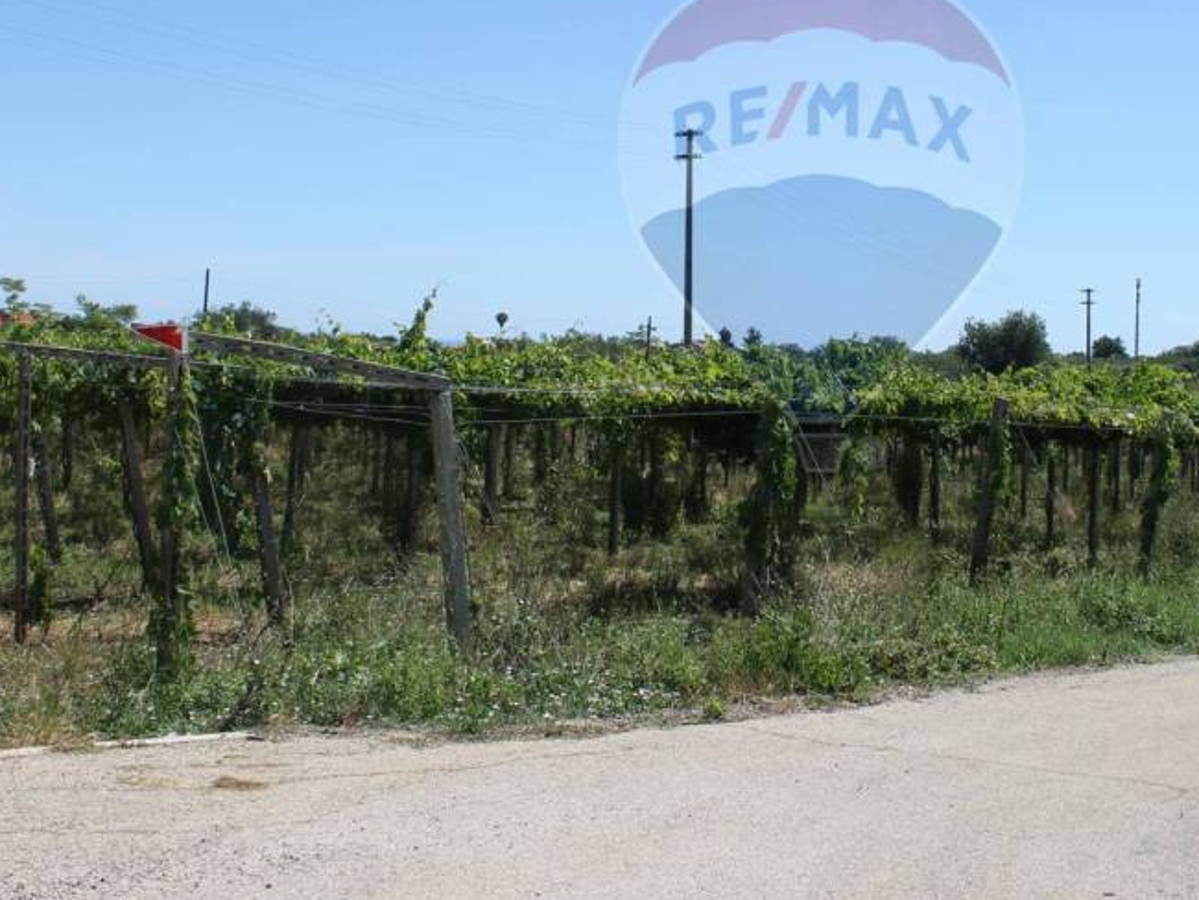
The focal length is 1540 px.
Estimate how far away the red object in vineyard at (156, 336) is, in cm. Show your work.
Edges: (133, 323), (186, 348)
Physical size: about 35.5 cm
Size in the image = sqrt((186 - 133)^2 + (348 - 323)^2) = 59 px
Depth = focal length * physical size / size in the image = 1540 * 35.5 / 59 = 926.6 cm
